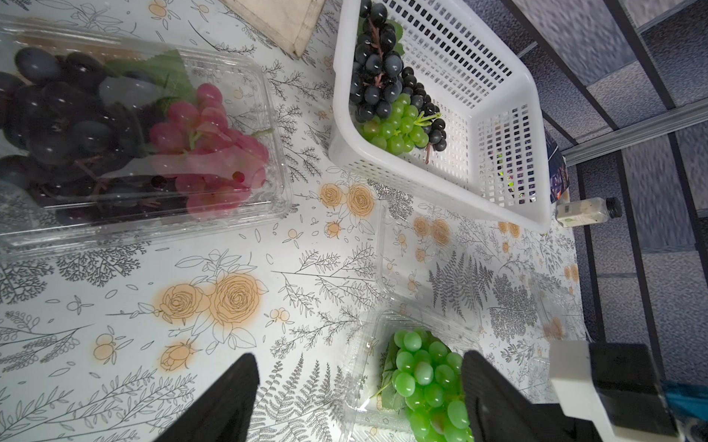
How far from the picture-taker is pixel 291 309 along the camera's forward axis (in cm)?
25.3

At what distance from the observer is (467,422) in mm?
203

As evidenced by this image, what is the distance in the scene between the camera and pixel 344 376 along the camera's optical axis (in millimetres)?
269

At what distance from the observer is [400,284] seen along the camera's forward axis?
327 mm

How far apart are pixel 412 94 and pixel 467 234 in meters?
0.225

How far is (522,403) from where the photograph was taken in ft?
0.222

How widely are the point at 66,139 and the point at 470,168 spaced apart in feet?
1.558

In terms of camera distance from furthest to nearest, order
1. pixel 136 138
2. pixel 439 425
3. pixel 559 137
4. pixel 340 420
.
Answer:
1. pixel 559 137
2. pixel 340 420
3. pixel 439 425
4. pixel 136 138

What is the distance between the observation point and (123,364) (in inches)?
7.33

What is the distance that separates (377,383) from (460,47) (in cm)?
43.9

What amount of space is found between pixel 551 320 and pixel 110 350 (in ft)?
2.179

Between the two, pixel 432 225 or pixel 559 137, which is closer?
pixel 432 225

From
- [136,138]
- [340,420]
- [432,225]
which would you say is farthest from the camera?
[432,225]

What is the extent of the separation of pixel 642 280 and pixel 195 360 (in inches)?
33.74

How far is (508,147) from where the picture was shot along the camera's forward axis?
1.353 feet

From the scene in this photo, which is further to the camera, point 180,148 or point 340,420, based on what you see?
point 340,420

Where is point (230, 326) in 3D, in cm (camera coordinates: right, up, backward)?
(-10.9, -8.8, -22.4)

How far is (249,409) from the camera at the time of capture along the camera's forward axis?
89mm

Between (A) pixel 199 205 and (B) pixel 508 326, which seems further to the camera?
(B) pixel 508 326

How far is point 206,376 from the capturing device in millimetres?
209

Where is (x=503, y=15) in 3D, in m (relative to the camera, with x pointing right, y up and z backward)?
(0.259, 0.334, -0.431)

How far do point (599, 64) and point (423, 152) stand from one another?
0.435 m

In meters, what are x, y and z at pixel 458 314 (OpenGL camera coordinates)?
(0.156, -0.131, -0.373)
